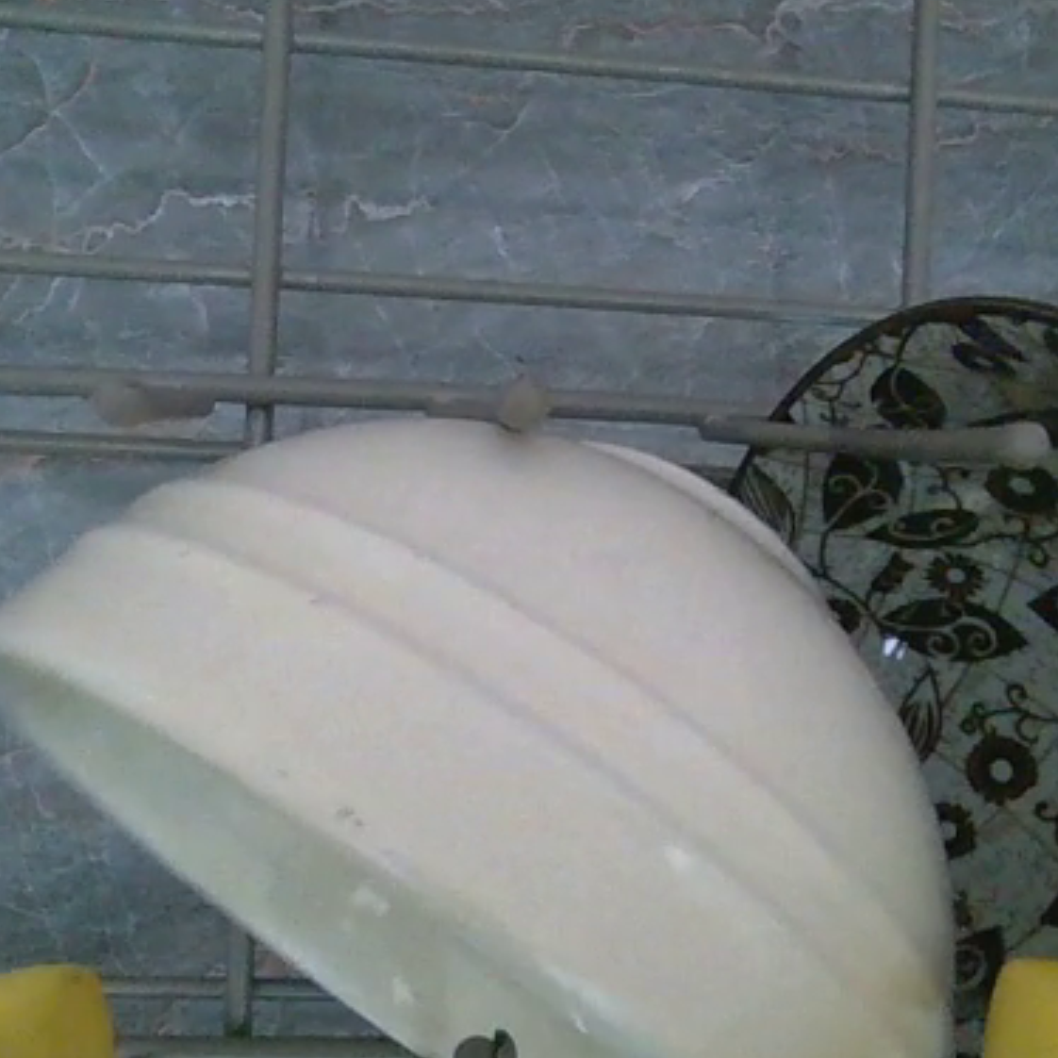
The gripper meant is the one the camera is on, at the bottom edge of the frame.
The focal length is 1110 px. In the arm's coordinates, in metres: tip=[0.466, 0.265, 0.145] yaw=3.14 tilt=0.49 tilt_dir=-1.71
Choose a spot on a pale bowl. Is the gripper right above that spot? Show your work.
Pale bowl: at (476, 782)
Spot straight below the gripper: (547, 1017)
Gap right in the picture ≈ -0.006 m
Gap up in the picture ≈ 0.021 m
Picture right, in the arm's axes = (cos(yaw), sin(yaw)) = (cos(3.14), sin(3.14)) = (-1.000, 0.002)
Picture up, in the arm's axes = (-sin(yaw), cos(yaw)) = (-0.002, -1.000)
Move = gap right · picture right + gap up · picture up = -0.006 · (-1.000, 0.002) + 0.021 · (-0.002, -1.000) = (0.006, -0.021) m
New position = tip + move = (0.466, 0.265) + (0.006, -0.021) = (0.472, 0.244) m
Length of the move = √(0.006² + (-0.021)²) = 0.022 m
Lined up (within 0.02 m)? 0.022 ≥ 0.02, so no
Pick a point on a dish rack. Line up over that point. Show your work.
Dish rack: at (278, 216)
Spot straight below the gripper: (547, 1017)
Gap right in the picture ≈ -0.038 m
Gap up in the picture ≈ 0.104 m
Picture right, in the arm's axes = (cos(yaw), sin(yaw)) = (cos(3.14), sin(3.14)) = (-1.000, 0.002)
Picture up, in the arm's axes = (-sin(yaw), cos(yaw)) = (-0.002, -1.000)
Move = gap right · picture right + gap up · picture up = -0.038 · (-1.000, 0.002) + 0.104 · (-0.002, -1.000) = (0.038, -0.104) m
New position = tip + move = (0.466, 0.265) + (0.038, -0.104) = (0.504, 0.161) m
Length of the move = √(0.038² + (-0.104)²) = 0.111 m
Lined up already (within 0.02 m)? 0.111 ≥ 0.02, so no
